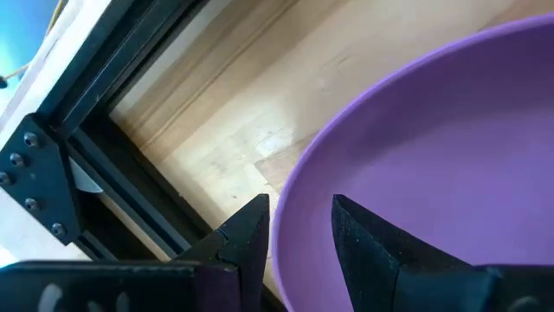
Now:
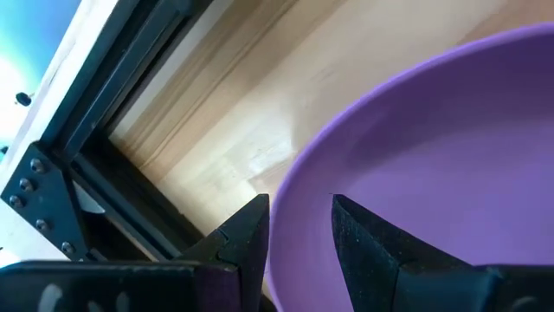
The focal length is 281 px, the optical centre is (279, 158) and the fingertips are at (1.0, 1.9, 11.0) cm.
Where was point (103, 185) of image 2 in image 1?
[102, 163]
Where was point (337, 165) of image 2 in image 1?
[341, 157]
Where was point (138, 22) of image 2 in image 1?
out of view
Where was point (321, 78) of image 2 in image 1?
[337, 62]
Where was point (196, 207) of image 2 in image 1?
[197, 190]
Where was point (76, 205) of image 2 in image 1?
[72, 184]
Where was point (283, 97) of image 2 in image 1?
[295, 81]
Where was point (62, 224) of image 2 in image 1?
[55, 203]
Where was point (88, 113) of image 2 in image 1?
[93, 84]
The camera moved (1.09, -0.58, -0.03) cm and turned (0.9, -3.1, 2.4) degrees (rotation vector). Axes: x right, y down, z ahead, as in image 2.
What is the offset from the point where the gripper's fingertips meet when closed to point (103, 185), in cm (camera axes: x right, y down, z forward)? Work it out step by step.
In image 1: (102, 163)
Lens distortion: small
Without the rotation = (102, 163) rotated by (-0.9, 3.1, -2.4) degrees = (123, 174)
Disparity in x = 123 - 103 = 20 px
Pixels from centre = 123 - 279 = -156 px
Depth = (focal length * move right - pixels from centre * move ahead) / disparity = (281 * 1.09 - (-156) * (-0.03)) / 20 = (306.29 - 4.68) / 20 = 301.61 / 20 = 15.1 cm
Right of the camera = (x - centre x) * depth / focal length = (103 - 279) * 15.1 / 281 = -9.5 cm
Down from the camera = (y - centre y) * depth / focal length = (185 - 158) * 15.1 / 281 = 1.5 cm
Offset = (right, down, depth) - fingertips = (-9.5, 1.5, 15.1) - (1.0, 1.9, 11.0) = (-10.5, -0.4, 4.1) cm
Between the fingers? no
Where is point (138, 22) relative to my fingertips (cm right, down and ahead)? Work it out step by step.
In image 1: out of view, so can't triangulate
Depth ≈ 10.5 cm
Right of the camera = (x - centre x) * depth / focal length = (138 - 279) * 10.5 / 281 = -5.3 cm
Down from the camera = (y - centre y) * depth / focal length = (22 - 158) * 10.5 / 281 = -5.1 cm
Offset = (right, down, depth) - fingertips = (-5.3, -5.1, 10.5) - (1.0, 1.9, 11.0) = (-6.3, -7.0, -0.5) cm
Between the fingers? no
